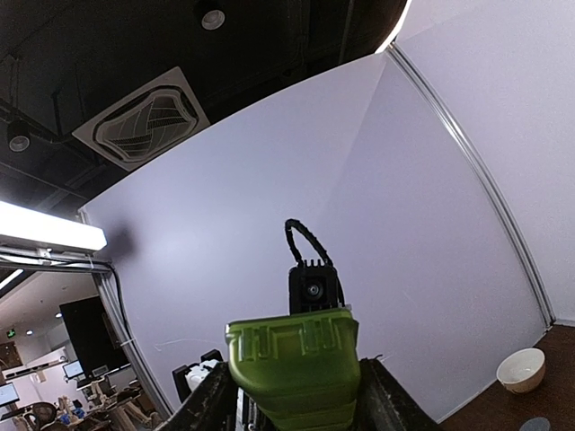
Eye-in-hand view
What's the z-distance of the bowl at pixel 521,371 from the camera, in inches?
19.3 inches

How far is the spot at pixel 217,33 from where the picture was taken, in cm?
192.4 centimeters

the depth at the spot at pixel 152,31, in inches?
65.4 inches

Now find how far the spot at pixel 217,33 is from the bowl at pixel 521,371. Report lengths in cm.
244.9 centimeters

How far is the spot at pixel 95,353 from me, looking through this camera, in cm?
66.5 centimeters

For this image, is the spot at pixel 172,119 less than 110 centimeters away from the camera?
nope

